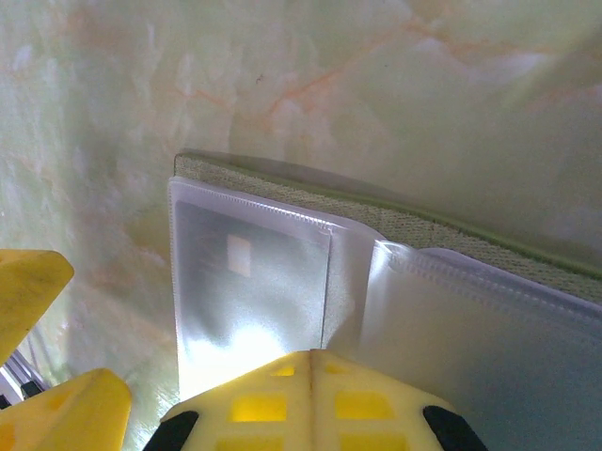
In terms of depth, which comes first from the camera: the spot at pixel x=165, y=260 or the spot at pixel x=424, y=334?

the spot at pixel x=424, y=334

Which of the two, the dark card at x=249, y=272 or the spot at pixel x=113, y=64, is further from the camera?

the spot at pixel x=113, y=64

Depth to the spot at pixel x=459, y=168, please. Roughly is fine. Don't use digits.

seventy millimetres

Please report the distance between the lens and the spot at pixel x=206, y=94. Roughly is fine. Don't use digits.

one hundred six millimetres

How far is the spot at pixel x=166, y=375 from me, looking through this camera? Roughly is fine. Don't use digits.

one hundred seventy-three millimetres

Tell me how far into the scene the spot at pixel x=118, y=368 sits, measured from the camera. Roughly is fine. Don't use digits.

two hundred ten millimetres

